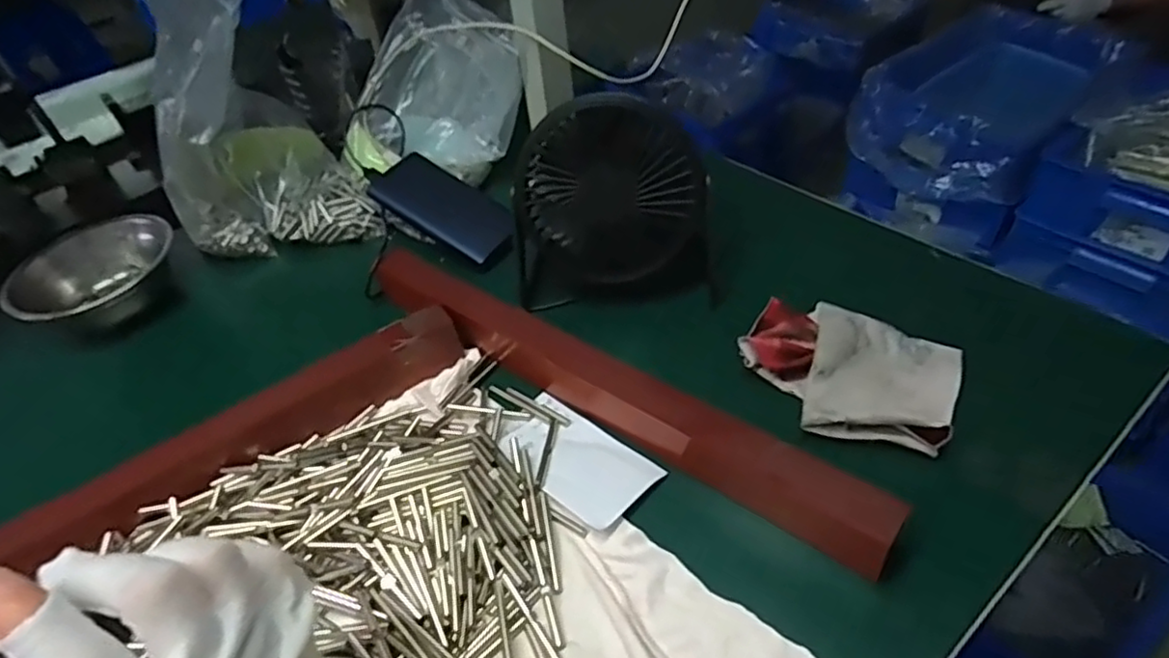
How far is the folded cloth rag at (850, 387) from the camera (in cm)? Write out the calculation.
Edge pixels: (737, 339), (954, 411)
True size: about 14.2 cm
Apparent size = sqrt((954 - 737)^2 + (411 - 339)^2) = 229 px
Focal length: about 660 px
Depth = focal length * true size / apparent size = 660 * 14.2 / 229 = 40.9 cm
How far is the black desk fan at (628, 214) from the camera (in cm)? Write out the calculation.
Edge pixels: (615, 91), (615, 295)
True size: about 14.7 cm
Apparent size = 295 - 91 = 204 px
Depth = focal length * true size / apparent size = 660 * 14.7 / 204 = 47.6 cm
